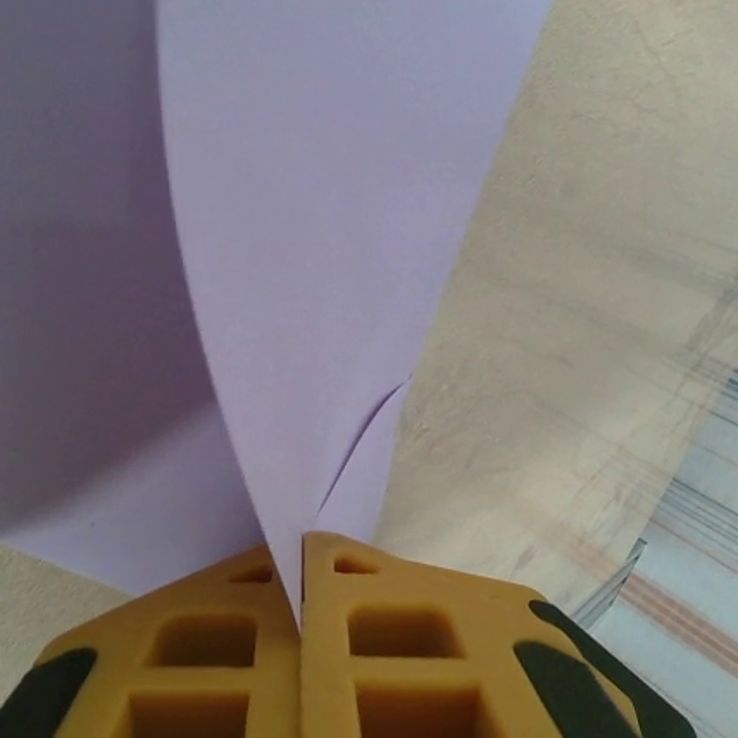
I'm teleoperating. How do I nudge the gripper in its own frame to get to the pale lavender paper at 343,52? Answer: right by 0.6 centimeters, up by 6.4 centimeters, forward by 3.7 centimeters
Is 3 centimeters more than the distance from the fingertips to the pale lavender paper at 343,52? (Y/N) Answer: N
